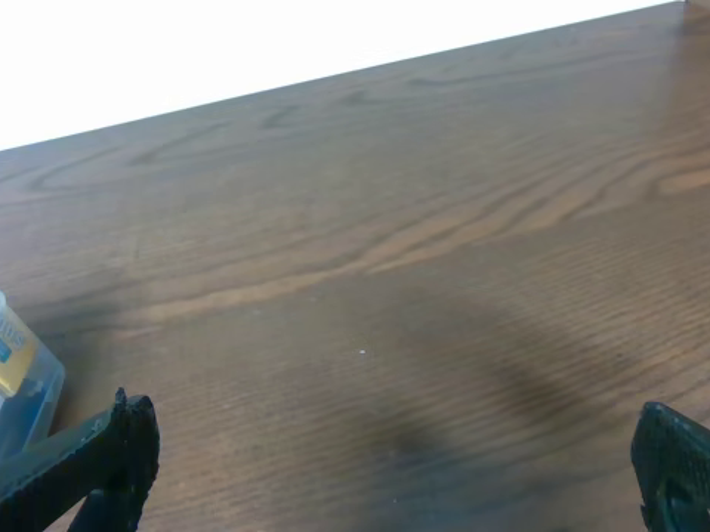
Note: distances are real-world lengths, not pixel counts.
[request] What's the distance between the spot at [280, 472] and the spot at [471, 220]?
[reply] 8 inches.
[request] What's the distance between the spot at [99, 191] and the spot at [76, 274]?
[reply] 5 inches.
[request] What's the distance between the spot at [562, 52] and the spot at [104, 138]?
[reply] 21 inches.
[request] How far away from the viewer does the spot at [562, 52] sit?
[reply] 21 inches.
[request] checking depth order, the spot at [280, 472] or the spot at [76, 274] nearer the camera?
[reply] The spot at [280, 472].
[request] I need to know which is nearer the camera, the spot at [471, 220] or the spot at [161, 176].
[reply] The spot at [471, 220].
